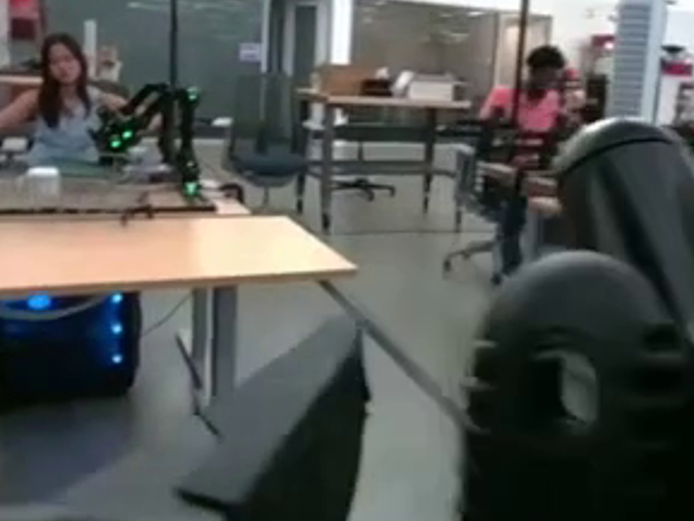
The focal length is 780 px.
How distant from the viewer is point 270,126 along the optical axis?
15.418 ft

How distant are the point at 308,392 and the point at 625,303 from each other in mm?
39

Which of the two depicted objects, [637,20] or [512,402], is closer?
[512,402]

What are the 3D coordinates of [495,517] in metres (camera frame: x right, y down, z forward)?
(0.018, 0.030, 0.092)

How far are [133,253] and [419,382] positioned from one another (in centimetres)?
130.6

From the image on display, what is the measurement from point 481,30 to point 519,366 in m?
5.098

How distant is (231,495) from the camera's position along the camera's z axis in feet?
0.208

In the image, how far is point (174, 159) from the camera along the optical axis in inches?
114.00

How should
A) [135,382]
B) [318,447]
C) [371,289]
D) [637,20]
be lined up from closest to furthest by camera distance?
1. [318,447]
2. [637,20]
3. [135,382]
4. [371,289]

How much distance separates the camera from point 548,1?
4.624 meters

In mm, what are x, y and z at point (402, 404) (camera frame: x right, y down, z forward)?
(216, 537, 2942)

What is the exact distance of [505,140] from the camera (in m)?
3.464

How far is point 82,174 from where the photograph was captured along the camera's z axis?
2764 millimetres

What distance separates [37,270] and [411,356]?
1.659 metres

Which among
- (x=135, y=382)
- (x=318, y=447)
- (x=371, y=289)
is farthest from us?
(x=371, y=289)

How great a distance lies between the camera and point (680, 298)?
0.324 ft

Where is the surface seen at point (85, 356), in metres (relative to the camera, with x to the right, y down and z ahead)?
(-0.884, 0.326, 2.843)

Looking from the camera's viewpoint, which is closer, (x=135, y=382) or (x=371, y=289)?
(x=135, y=382)

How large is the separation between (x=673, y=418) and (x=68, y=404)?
117.52 inches

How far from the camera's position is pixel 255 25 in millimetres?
4994

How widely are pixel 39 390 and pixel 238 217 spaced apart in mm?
922

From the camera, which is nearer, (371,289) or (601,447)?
(601,447)

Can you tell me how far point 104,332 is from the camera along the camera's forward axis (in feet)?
9.297
